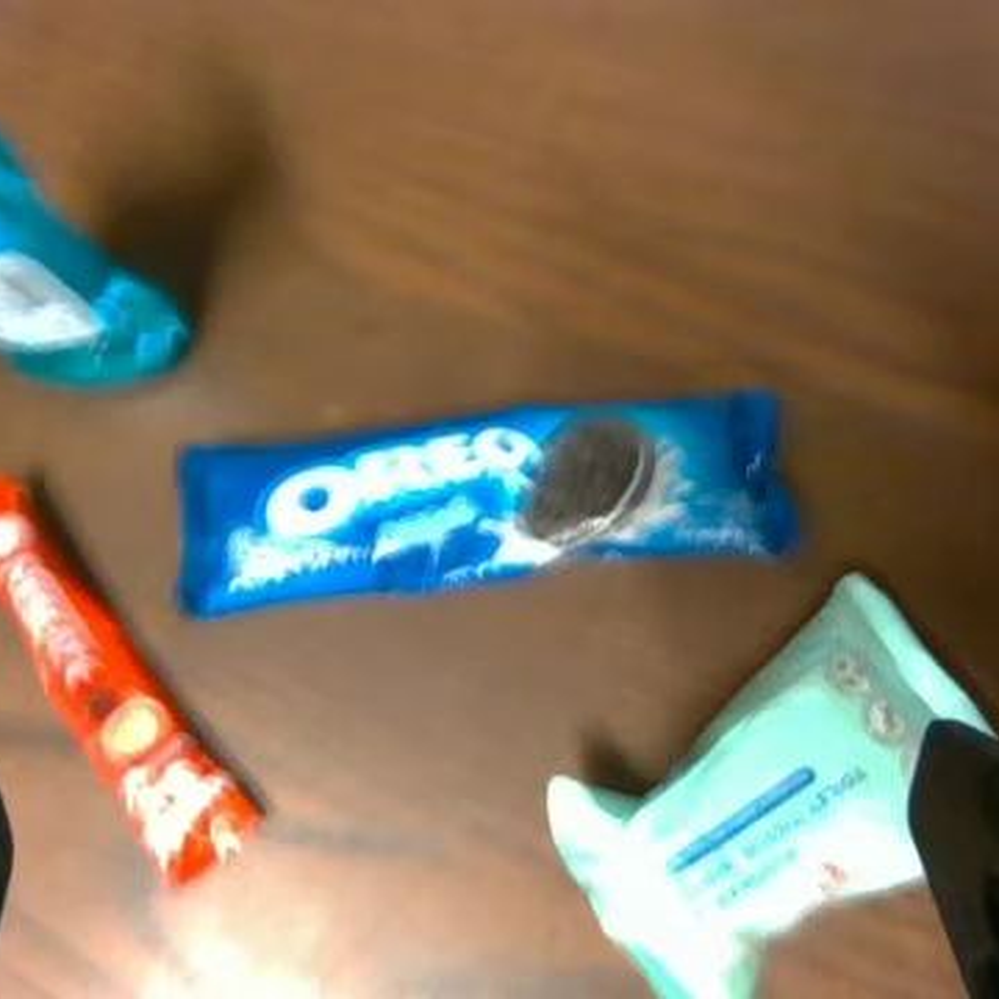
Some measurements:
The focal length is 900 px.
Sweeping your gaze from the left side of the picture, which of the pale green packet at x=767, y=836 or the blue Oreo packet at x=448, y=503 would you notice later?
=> the pale green packet
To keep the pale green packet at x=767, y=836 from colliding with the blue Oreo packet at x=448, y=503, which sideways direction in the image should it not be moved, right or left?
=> left
